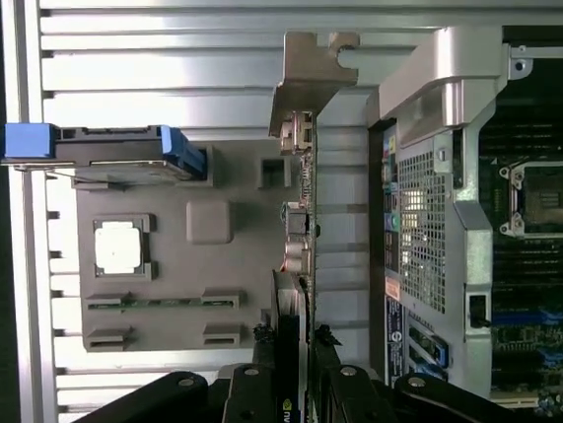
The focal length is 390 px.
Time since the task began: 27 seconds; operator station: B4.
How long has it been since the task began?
27 seconds
I want to know how far the gpu @ (295, 247) is from the camera. Roughly is fine.
15 centimeters
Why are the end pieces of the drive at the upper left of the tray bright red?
The end pieces of that drive are blue, not red.
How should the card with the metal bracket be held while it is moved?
Grip it firmly but gently by its edges or cover, and avoid pressing on the exposed components or bending the bracket.
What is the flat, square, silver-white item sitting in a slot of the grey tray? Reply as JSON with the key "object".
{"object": "computer processor (CPU)"}
